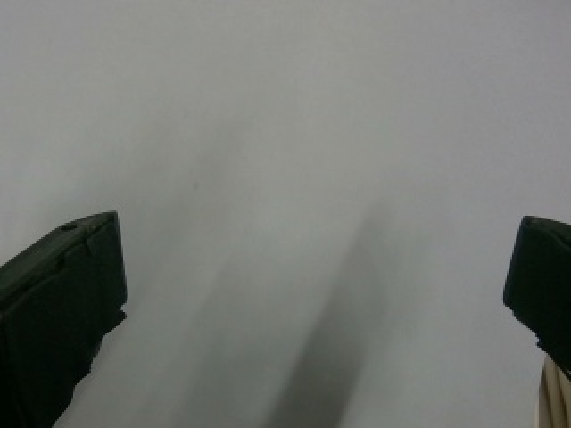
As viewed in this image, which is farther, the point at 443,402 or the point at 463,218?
the point at 463,218

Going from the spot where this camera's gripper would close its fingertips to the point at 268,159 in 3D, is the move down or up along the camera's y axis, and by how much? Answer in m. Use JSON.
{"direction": "up", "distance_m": 0.028}

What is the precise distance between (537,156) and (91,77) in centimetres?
19.9

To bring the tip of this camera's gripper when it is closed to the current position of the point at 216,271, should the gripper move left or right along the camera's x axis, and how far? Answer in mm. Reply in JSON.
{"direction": "left", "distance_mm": 32}

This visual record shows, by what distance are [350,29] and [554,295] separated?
15.2cm

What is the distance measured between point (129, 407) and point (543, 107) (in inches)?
8.70

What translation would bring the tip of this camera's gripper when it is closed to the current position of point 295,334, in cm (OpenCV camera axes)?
(-0.5, 3.6, 2.2)

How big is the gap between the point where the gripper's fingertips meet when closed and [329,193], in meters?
0.046

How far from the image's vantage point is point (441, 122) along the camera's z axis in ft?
0.582

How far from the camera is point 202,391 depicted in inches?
4.86

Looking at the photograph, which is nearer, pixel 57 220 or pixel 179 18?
pixel 57 220

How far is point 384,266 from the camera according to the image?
149mm

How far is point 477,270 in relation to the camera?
0.156m

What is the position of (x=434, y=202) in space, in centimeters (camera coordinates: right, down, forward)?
(6.2, -0.5, 16.3)

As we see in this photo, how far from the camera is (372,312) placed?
143 millimetres

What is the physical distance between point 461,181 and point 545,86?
7.9 centimetres

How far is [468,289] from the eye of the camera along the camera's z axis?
153mm

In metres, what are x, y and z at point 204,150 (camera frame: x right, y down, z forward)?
(-0.032, -0.025, 0.151)

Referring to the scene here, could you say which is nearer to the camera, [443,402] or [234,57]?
[443,402]

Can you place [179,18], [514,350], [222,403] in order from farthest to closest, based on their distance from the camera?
[179,18]
[514,350]
[222,403]

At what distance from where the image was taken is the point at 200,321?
130mm

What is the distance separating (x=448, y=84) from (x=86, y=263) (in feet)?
0.577

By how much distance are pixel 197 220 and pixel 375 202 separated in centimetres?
7.1

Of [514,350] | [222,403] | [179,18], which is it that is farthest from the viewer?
[179,18]

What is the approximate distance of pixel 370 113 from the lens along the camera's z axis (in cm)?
17.1

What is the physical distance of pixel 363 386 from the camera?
0.438ft

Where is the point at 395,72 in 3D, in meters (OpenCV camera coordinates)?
(0.051, -0.067, 0.182)
